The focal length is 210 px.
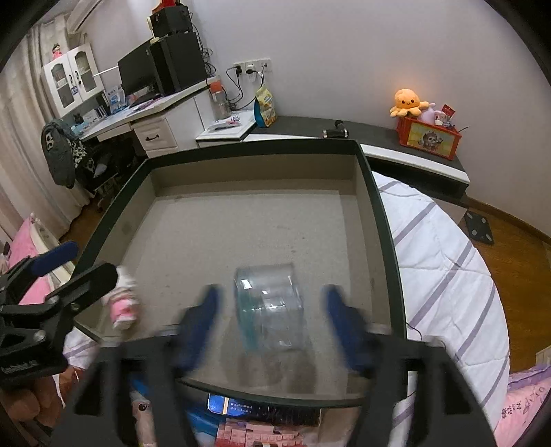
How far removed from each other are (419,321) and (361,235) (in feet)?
0.318

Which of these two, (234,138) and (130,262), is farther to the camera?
(234,138)

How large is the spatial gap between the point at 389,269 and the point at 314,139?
0.521ft

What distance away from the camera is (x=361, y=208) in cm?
19.4

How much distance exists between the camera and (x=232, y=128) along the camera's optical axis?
3.445 ft

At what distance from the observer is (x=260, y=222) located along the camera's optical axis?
8.57 inches

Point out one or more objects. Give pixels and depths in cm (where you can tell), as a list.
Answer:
- white striped quilt [444, 261]: 15.5 cm
- clear plastic container [272, 306]

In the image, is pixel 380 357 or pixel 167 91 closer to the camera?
pixel 380 357

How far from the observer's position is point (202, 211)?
24.1 cm

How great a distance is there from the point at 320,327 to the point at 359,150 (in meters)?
0.170

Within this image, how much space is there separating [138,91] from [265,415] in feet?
6.658

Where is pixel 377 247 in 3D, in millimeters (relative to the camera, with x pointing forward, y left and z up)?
(142, -78, -9)

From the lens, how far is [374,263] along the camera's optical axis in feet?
0.490

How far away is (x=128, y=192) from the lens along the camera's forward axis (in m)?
0.223

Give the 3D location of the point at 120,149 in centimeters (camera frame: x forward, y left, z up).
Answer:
(137.8, 130.1, 74.5)

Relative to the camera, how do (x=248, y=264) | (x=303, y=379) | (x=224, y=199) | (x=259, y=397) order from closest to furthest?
(x=259, y=397)
(x=303, y=379)
(x=248, y=264)
(x=224, y=199)

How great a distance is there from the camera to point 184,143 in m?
1.013

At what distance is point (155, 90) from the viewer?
1.117 metres
